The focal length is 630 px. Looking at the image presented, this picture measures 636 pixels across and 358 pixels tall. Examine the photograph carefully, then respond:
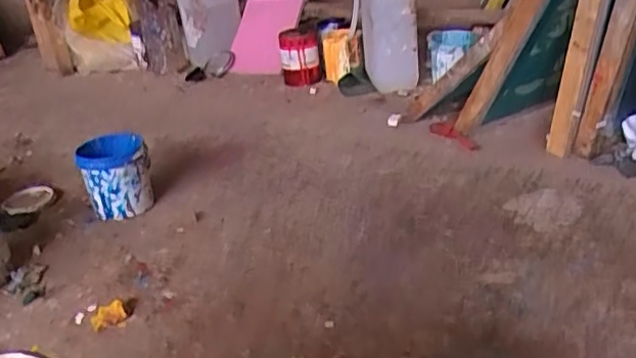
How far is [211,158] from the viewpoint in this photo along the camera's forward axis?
141.9cm

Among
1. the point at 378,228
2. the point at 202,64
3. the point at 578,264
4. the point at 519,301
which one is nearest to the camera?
the point at 519,301

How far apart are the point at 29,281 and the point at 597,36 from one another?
1.031 metres

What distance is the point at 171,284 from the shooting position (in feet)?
3.155

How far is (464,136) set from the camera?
4.370 feet

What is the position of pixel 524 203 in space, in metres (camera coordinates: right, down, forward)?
(0.353, 0.041, 1.084)

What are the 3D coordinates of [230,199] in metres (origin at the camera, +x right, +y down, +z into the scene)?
(-0.174, 0.042, 1.259)

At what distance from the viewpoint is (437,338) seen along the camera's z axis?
774 millimetres

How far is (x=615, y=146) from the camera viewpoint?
4.018ft

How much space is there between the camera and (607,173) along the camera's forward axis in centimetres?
116.0

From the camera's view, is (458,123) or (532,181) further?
(458,123)

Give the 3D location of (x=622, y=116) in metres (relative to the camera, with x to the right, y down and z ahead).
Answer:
(0.582, -0.120, 1.212)

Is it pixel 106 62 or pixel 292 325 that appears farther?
pixel 106 62

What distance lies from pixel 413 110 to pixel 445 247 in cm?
54.2

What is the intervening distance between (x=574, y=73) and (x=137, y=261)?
834 millimetres

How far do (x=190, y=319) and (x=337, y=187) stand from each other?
426mm

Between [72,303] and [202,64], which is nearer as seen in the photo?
[72,303]

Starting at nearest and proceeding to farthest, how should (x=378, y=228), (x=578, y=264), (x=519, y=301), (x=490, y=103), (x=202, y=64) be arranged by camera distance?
(x=519, y=301) < (x=578, y=264) < (x=378, y=228) < (x=490, y=103) < (x=202, y=64)

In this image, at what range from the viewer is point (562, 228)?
0.993 m

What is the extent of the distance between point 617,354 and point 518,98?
2.459 feet

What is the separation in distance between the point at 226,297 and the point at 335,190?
357 millimetres

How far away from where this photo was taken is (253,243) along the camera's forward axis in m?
1.038

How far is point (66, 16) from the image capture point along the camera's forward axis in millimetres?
2054
